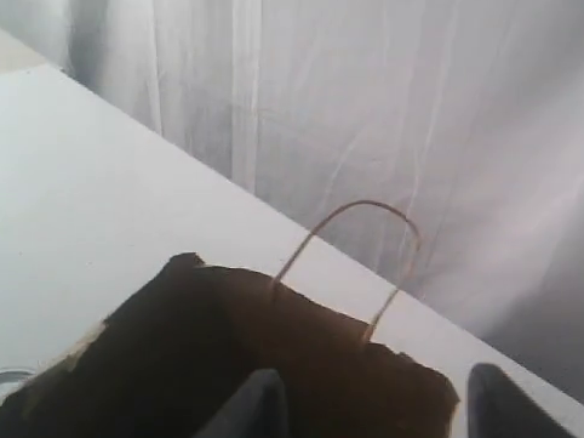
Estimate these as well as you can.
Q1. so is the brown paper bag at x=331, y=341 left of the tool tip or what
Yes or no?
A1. Yes.

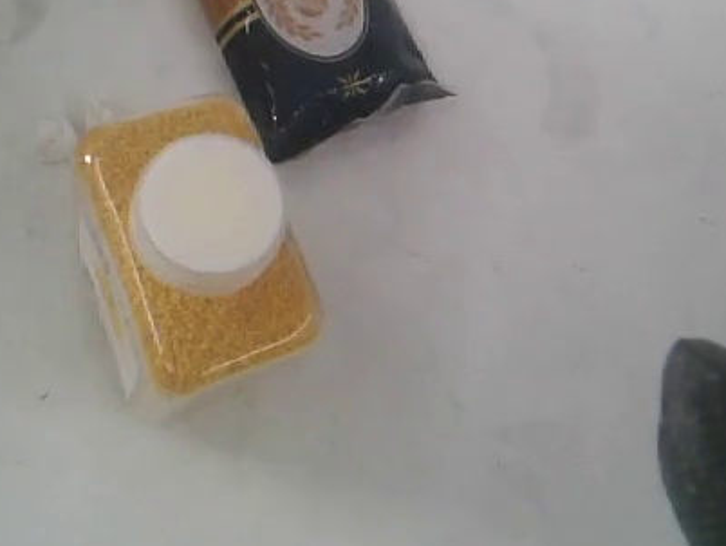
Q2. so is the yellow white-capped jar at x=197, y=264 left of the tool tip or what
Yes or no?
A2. Yes.

